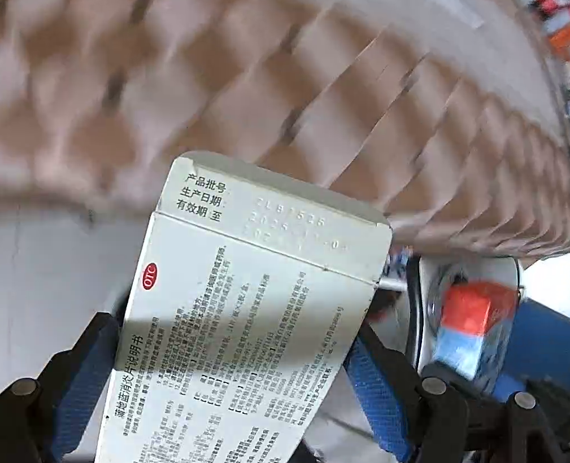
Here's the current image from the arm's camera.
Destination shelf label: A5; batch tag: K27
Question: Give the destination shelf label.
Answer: A5

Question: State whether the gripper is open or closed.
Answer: The gripper is partly open, with its jaws closed around a box.

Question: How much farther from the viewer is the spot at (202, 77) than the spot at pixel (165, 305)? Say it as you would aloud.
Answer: Ninety-eight millimetres.

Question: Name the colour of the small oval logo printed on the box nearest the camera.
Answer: Red

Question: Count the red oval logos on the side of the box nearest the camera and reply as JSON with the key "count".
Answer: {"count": 1}

